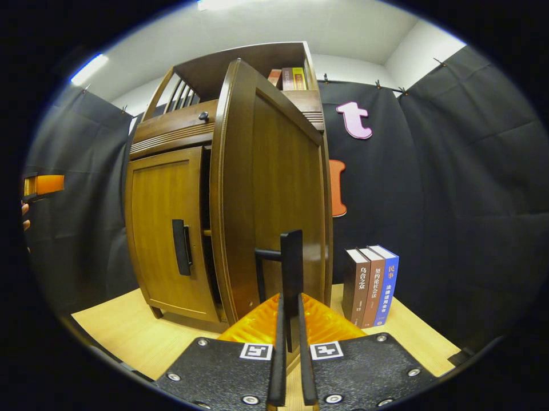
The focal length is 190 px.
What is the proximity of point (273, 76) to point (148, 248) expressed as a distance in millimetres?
830

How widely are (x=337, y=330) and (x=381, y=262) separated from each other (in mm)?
420

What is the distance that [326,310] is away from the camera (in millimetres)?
102

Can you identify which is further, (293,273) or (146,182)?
(146,182)

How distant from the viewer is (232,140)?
0.149m

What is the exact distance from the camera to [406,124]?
84.9 cm

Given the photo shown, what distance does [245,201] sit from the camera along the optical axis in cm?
16.2

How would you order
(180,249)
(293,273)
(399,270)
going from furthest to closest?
(399,270)
(180,249)
(293,273)

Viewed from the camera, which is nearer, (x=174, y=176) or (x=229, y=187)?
(x=229, y=187)

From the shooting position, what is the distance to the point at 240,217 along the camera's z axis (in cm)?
15.6

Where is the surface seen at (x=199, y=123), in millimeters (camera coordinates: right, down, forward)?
(-197, -244, 405)

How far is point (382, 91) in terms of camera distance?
0.895 meters

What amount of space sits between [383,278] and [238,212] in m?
0.462

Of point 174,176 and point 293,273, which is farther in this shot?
point 174,176

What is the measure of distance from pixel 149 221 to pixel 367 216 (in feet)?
3.103

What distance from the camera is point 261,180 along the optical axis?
182 mm

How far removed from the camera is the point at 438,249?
0.640 m

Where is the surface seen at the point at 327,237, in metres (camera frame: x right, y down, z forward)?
(0.118, 0.079, 0.386)

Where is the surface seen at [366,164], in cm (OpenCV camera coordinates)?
(49.6, -25.7, 88.6)

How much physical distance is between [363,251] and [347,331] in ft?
1.705

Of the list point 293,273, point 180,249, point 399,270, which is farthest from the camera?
point 399,270

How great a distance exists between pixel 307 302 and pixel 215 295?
40.9 cm

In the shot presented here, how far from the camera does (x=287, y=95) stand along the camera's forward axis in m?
0.389
